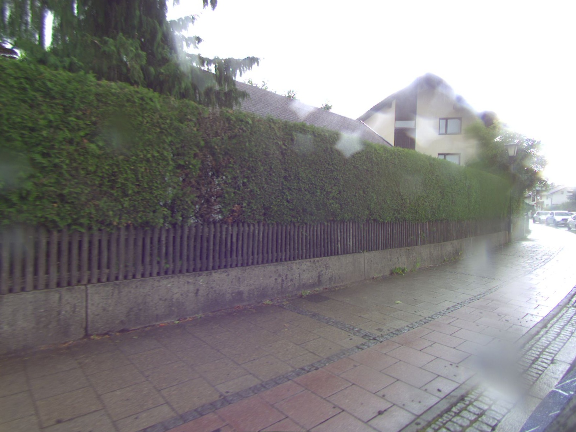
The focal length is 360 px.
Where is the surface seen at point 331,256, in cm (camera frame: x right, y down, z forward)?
(72, 66, 606)

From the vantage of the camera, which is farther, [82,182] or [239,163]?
[239,163]

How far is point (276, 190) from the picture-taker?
516 centimetres

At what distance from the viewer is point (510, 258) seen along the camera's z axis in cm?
1020

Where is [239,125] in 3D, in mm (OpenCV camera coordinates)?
(-649, -1153, 4701)

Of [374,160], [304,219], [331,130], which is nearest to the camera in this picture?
[304,219]

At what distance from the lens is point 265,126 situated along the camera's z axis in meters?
5.10

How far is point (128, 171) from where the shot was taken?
3.66 metres

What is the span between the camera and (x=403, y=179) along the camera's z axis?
7624 millimetres

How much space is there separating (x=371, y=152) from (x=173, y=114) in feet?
13.0

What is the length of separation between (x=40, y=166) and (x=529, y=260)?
1122 centimetres

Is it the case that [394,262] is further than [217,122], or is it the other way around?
[394,262]

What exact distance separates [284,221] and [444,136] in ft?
96.4

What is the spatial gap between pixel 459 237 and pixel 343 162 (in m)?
5.98

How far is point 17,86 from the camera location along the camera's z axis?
3051 millimetres

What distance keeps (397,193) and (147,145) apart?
525cm

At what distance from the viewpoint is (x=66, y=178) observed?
10.8ft

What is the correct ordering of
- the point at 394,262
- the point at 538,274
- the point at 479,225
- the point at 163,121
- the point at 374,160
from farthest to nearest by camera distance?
the point at 479,225 > the point at 538,274 > the point at 394,262 > the point at 374,160 > the point at 163,121

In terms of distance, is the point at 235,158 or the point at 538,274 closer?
the point at 235,158

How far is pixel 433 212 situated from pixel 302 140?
4.74 m

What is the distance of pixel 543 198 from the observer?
81.0 metres

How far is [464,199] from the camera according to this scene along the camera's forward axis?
10444 millimetres

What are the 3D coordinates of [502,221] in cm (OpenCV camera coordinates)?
(853, 22, 1453)
